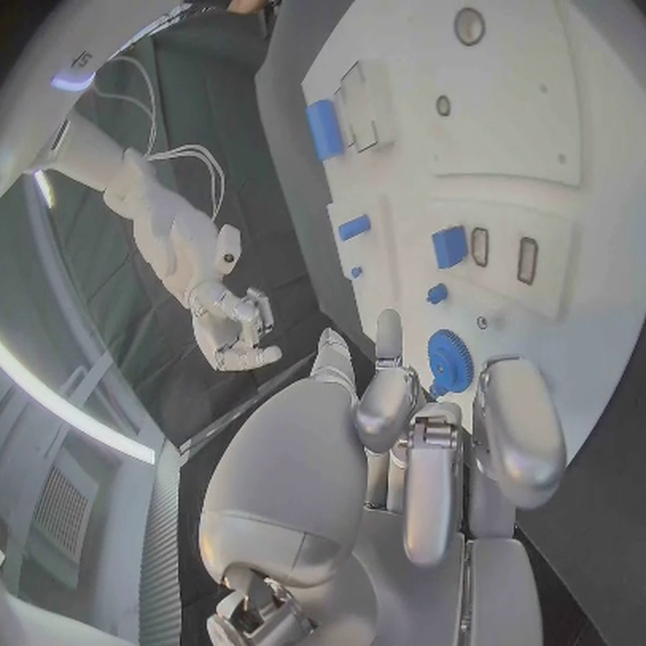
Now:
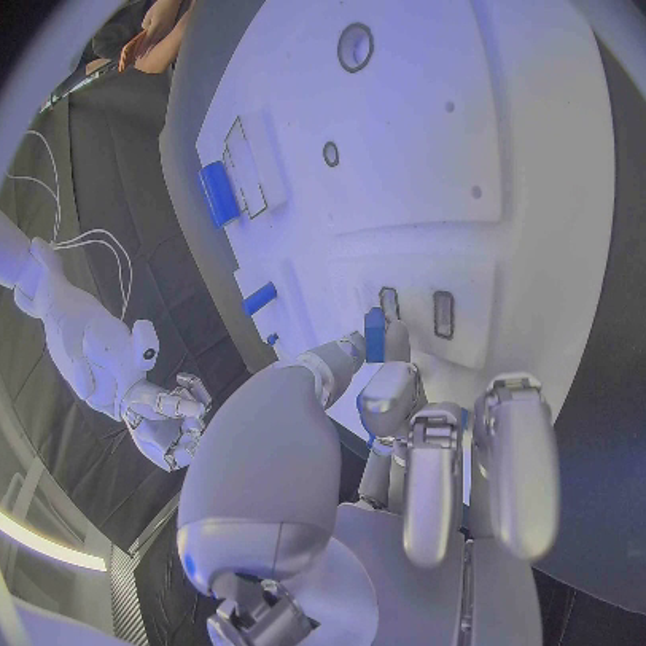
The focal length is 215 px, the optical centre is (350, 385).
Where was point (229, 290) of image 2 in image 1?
[318, 225]
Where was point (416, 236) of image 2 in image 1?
[509, 188]
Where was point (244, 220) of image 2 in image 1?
[348, 155]
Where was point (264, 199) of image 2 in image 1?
[376, 135]
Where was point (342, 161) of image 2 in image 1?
[453, 113]
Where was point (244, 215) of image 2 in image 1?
[349, 150]
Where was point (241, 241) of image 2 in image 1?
[340, 175]
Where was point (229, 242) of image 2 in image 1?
[327, 177]
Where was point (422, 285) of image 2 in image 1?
[511, 230]
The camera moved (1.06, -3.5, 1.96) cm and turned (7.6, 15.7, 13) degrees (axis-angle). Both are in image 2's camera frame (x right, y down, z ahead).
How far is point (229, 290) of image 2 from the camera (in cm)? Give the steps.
Match in image 1: (318, 225)
Lens distortion: too large to triangulate
Depth ≈ 39.4 cm
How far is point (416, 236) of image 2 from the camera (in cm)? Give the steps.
Match in image 1: (509, 188)
Lens distortion: too large to triangulate
Depth ≈ 10.4 cm
